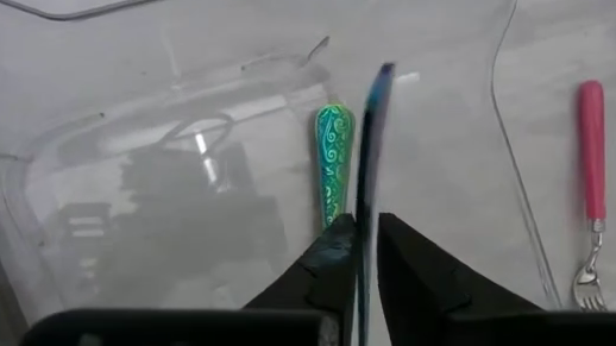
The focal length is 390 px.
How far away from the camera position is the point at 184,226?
0.17 meters

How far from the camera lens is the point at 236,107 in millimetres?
177

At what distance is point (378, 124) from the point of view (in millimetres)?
202

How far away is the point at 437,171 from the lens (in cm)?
21.6

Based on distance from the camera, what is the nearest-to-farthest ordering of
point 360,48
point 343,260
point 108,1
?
point 343,260
point 108,1
point 360,48

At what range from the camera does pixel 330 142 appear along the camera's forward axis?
18.4 cm

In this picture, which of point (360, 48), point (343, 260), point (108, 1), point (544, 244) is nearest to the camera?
point (343, 260)

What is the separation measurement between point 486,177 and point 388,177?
7.0 centimetres

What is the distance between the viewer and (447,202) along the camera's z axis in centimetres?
21.8

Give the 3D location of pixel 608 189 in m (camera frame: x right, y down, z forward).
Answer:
(0.218, 0.012, 0.268)

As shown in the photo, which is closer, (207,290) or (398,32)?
(207,290)

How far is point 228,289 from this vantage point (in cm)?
17.6

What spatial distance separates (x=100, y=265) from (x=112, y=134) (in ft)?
0.17

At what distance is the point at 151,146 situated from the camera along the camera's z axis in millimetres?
165

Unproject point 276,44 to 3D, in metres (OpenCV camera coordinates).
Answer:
(-0.015, -0.061, 0.184)

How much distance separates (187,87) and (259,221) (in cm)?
6.8

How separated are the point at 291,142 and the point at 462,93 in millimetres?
110

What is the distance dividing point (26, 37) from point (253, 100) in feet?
0.29

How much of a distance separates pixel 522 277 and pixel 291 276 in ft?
0.73

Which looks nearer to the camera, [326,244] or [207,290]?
[326,244]

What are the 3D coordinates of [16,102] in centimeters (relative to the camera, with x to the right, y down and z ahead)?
(-10.9, -2.6, 14.8)

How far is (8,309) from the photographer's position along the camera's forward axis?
0.15m
